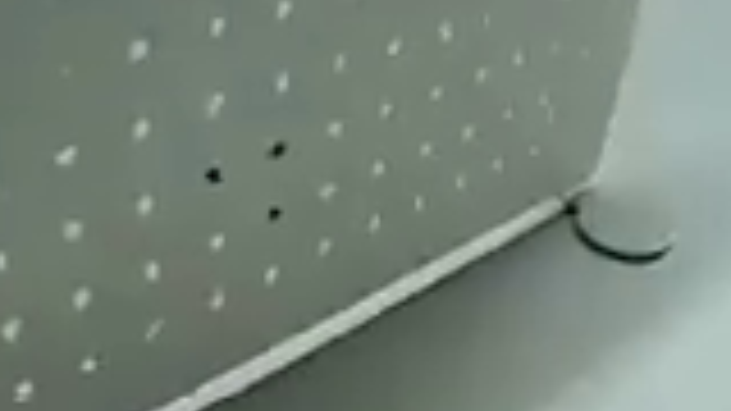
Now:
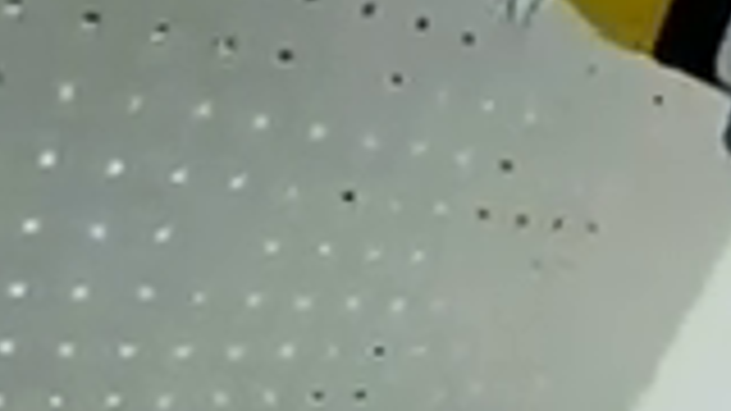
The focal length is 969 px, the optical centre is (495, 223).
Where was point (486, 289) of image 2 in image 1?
[368, 21]
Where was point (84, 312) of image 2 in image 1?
out of view
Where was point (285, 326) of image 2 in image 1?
[78, 181]
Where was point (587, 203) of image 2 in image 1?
out of view
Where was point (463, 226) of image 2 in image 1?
out of view
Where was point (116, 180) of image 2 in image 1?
out of view
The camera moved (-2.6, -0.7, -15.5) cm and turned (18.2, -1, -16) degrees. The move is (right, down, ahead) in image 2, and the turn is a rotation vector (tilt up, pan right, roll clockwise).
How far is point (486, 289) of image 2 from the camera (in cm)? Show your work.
Same point in image 1: (368, 21)
Lens distortion: small
With the camera's turn undone = (368, 21) rotated by (-18.2, 1, 16) degrees = (404, 304)
Parallax in x = 404 - 486 = -82 px
Pixels from centre = 404 - 495 = -91 px
Depth = (focal length * move right - pixels from centre * move ahead) / parallax = (969 * (-2.6) - (-91) * (-15.5)) / (-82) = (-2519.4 - 1410.5) / (-82) = -3929.9 / (-82) = 47.9 cm
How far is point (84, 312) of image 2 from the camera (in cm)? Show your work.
Same point in image 1: out of view, so can't triangulate
Depth ≈ 33.9 cm
